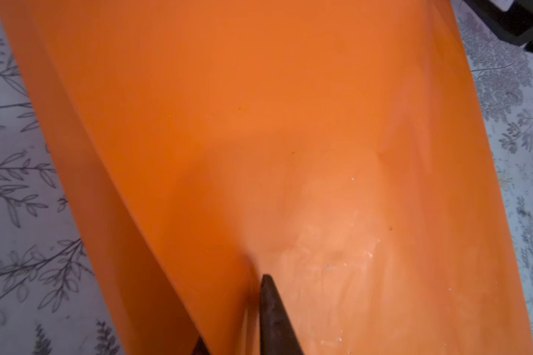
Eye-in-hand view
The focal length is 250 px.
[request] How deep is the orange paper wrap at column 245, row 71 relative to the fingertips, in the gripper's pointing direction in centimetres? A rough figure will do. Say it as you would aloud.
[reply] Five centimetres.
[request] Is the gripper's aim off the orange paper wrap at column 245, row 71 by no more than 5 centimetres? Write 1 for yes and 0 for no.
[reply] 0
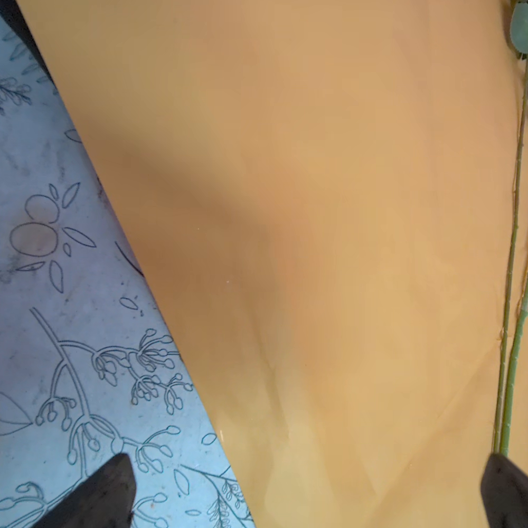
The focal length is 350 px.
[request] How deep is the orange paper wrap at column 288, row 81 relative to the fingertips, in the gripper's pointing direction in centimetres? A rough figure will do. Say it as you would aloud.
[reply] Fourteen centimetres.
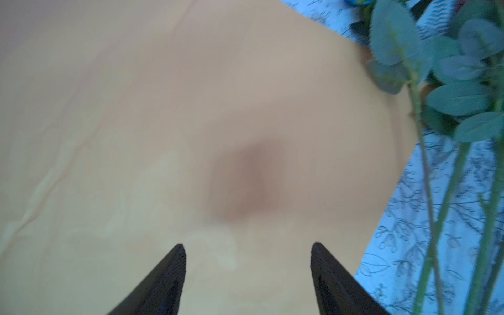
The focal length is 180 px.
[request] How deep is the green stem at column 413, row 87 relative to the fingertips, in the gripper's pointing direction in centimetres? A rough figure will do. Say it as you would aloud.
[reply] Ten centimetres.
